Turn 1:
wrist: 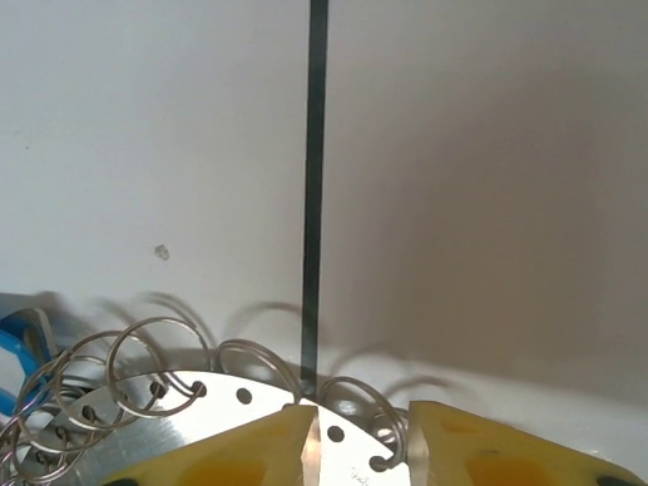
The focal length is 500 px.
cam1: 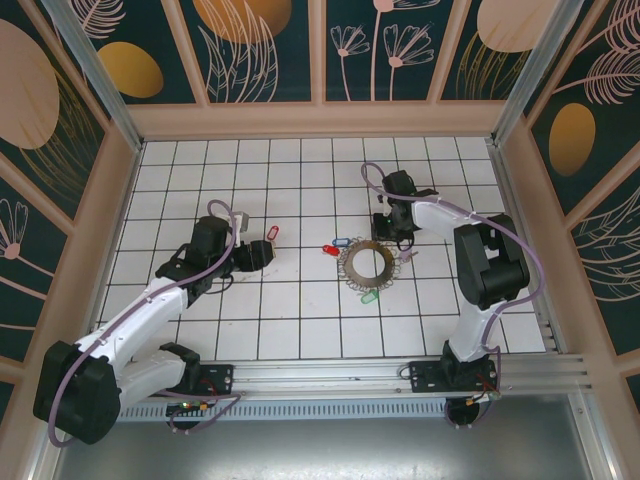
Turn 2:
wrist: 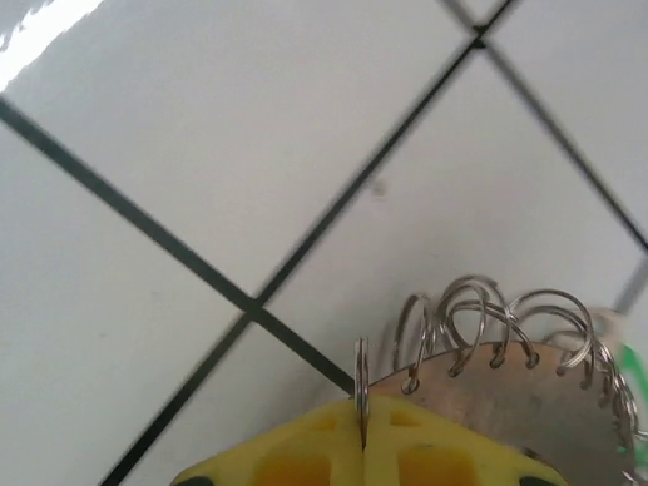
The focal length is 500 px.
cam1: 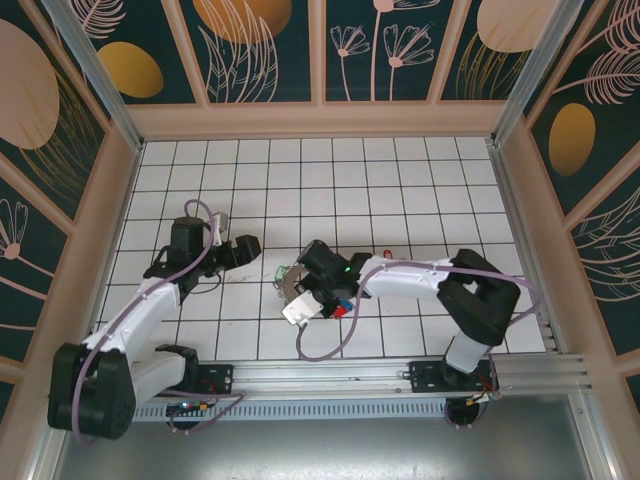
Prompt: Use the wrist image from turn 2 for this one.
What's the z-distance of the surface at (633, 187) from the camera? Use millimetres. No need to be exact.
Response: 161 millimeters

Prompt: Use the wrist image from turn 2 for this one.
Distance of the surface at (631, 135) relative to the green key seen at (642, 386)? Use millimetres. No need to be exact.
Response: 87 millimeters

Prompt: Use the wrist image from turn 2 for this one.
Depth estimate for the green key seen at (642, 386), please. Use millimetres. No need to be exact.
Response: 165 millimeters

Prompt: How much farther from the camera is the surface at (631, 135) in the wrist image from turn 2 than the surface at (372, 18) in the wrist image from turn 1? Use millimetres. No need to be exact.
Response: 64 millimeters

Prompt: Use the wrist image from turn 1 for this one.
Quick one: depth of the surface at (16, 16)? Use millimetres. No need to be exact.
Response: 118 millimeters

